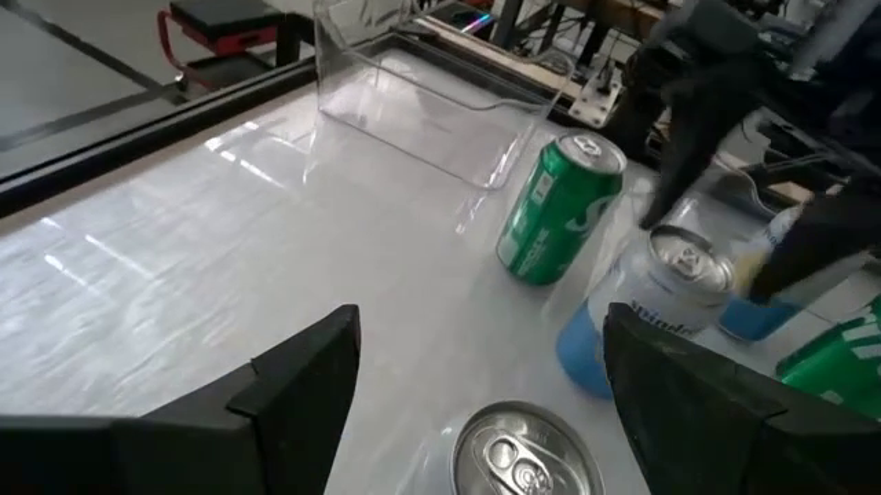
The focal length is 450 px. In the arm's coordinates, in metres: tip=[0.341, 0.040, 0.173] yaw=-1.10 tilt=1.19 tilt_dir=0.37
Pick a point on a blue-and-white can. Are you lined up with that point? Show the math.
Blue-and-white can: at (658, 305)
Where the gripper would land if it went straight down: below the image
Error right in the image ≈ 0.134 m
Error up in the image ≈ 0.098 m
Image right, in the arm's axes = (cos(yaw), sin(yaw)) = (cos(-1.10), sin(-1.10)) = (0.454, -0.891)
Image up, in the arm's axes = (-sin(yaw), cos(yaw)) = (0.891, 0.454)
Move = error right × image right + error up × image up = 0.134 × (0.454, -0.891) + 0.098 × (0.891, 0.454) = (0.148, -0.075) m
Goal = tip + move = (0.341, 0.040) + (0.148, -0.075) = (0.489, -0.035) m
Length of the move = √(0.148² + (-0.075)²) = 0.166 m
Lined up (within 0.02 m)? 0.166 ≥ 0.02, so no
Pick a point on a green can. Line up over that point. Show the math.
Green can: at (559, 208)
Where the gripper would land if it went straight down: below the image
Error right in the image ≈ 0.098 m
Error up in the image ≈ 0.196 m
Image right, in the arm's axes = (cos(yaw), sin(yaw)) = (cos(-1.10), sin(-1.10)) = (0.454, -0.891)
Image up, in the arm's axes = (-sin(yaw), cos(yaw)) = (0.891, 0.454)
Move = error right × image right + error up × image up = 0.098 × (0.454, -0.891) + 0.196 × (0.891, 0.454) = (0.219, 0.002) m
Goal = tip + move = (0.341, 0.040) + (0.219, 0.002) = (0.560, 0.042) m
Length of the move = √(0.219² + 0.002²) = 0.219 m
Lined up before the move (within 0.02 m)? 0.219 ≥ 0.02, so no
